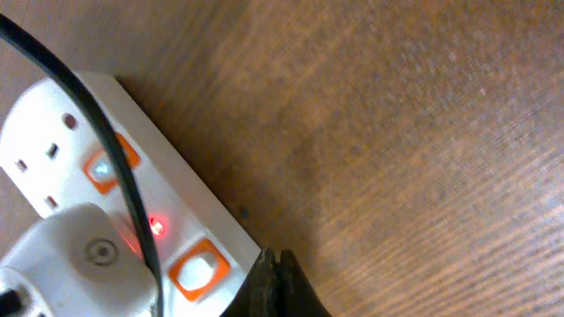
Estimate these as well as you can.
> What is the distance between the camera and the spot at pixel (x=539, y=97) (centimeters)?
around 8.4 cm
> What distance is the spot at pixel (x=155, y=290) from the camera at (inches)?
around 3.8 in
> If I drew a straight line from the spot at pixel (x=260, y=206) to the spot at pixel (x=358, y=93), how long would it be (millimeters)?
around 60 mm
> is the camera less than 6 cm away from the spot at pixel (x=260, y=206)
no
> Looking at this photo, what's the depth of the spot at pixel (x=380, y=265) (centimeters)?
around 10.9 cm
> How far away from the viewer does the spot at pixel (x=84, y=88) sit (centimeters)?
around 7.5 cm
